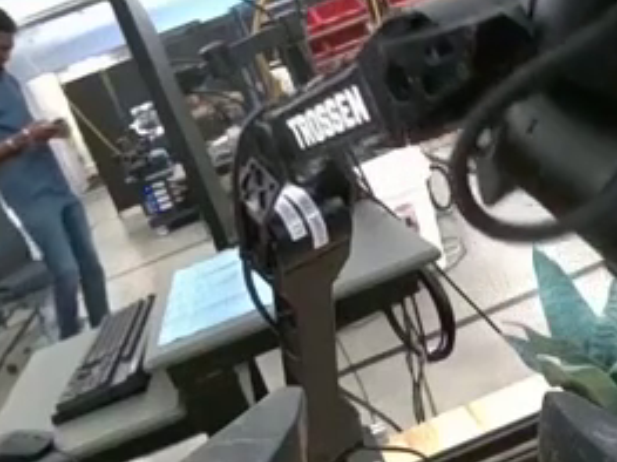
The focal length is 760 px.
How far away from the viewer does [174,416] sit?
45.58 inches

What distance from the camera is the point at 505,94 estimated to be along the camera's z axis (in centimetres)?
29.0

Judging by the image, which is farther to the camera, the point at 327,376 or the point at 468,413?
the point at 468,413

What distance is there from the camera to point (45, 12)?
17.781ft

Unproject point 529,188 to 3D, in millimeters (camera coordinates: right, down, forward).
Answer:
(91, -17, 311)

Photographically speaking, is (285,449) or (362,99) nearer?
(285,449)

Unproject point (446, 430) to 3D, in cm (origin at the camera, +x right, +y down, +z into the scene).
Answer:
(17.6, 25.2, 93.3)

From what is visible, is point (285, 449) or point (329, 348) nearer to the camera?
point (285, 449)

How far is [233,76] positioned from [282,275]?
0.961 metres

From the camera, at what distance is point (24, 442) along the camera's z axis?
1200 millimetres

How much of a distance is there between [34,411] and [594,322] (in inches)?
40.68

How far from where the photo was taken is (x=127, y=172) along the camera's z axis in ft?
19.137

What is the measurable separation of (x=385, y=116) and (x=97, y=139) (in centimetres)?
570.0

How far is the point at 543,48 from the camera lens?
289 millimetres

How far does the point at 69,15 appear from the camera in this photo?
5500 mm

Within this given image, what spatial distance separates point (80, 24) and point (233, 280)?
15.385 ft

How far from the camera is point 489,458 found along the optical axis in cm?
83.2
